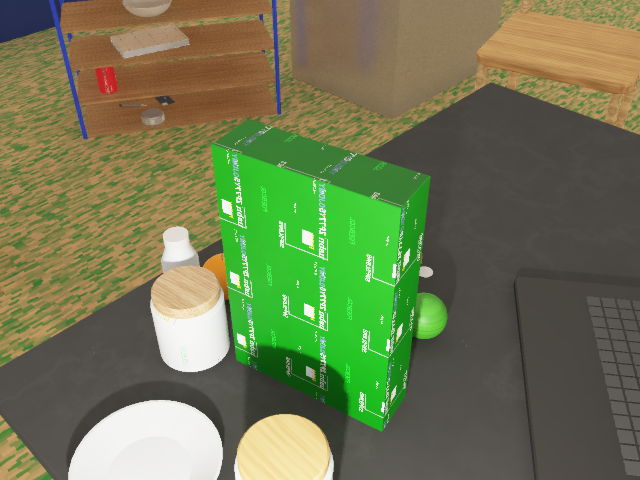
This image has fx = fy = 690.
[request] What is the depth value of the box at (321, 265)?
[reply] approximately 64.8 cm
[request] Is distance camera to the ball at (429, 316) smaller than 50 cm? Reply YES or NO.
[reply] NO
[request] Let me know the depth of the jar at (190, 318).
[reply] approximately 75.8 cm
